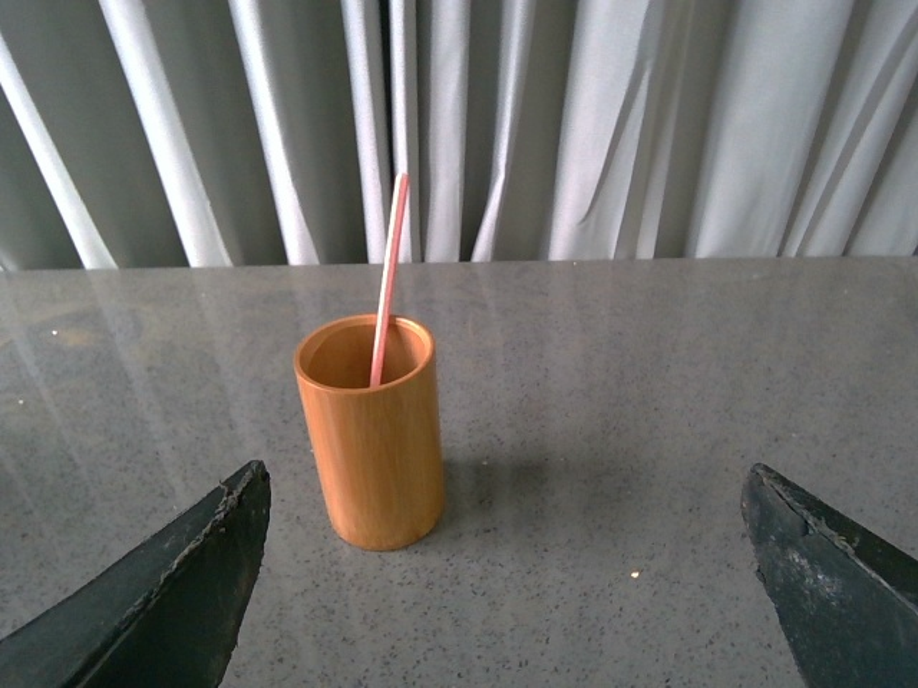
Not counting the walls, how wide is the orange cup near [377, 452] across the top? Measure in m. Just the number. 0.075
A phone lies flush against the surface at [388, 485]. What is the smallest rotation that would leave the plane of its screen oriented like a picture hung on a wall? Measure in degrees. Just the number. 1
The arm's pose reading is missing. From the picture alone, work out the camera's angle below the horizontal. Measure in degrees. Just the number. 33
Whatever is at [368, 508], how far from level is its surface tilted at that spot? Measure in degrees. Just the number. 89
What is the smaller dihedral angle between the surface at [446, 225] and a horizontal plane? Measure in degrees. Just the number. 85
